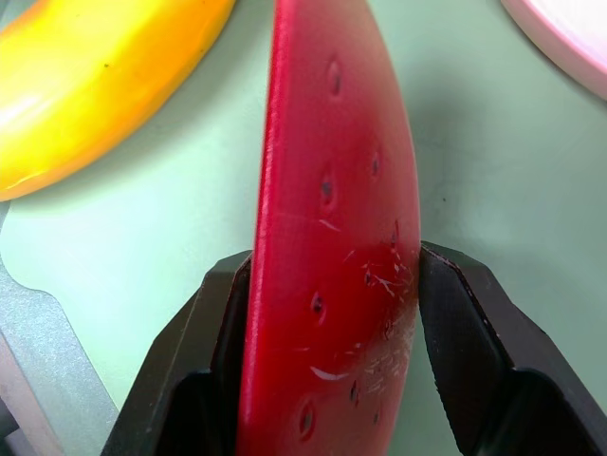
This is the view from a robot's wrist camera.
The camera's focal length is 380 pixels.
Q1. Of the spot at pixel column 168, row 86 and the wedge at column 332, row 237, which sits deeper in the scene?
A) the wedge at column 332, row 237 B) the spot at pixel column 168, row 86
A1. B) the spot at pixel column 168, row 86

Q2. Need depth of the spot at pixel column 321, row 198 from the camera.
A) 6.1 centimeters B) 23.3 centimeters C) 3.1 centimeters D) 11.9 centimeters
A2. A) 6.1 centimeters

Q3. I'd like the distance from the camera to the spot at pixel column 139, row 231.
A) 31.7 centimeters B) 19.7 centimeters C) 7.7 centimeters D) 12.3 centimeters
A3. D) 12.3 centimeters

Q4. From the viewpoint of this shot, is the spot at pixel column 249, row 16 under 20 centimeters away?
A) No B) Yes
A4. B) Yes

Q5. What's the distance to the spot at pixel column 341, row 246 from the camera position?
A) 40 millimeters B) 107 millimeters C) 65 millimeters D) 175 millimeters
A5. C) 65 millimeters

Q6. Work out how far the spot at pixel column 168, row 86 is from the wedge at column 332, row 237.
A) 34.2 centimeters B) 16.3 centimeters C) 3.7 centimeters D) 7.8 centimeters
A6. D) 7.8 centimeters

